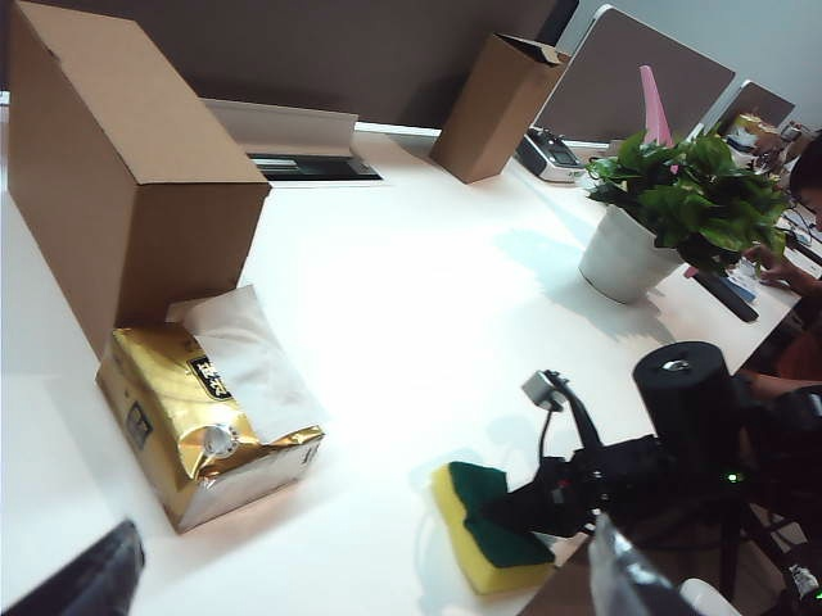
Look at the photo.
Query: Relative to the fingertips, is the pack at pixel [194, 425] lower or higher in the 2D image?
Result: higher
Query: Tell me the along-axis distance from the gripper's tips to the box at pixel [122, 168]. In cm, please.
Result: 28.6
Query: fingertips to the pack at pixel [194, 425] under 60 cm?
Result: yes
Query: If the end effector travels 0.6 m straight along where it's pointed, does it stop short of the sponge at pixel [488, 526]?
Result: no
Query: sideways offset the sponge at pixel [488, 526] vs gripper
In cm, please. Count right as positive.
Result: +6.0
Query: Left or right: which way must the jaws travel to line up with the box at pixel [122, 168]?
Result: left
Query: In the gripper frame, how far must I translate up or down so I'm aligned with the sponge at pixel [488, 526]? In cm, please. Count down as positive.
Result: +30.3
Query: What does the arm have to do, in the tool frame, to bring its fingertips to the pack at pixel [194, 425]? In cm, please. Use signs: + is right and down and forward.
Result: -13.8, +16.6, +22.5
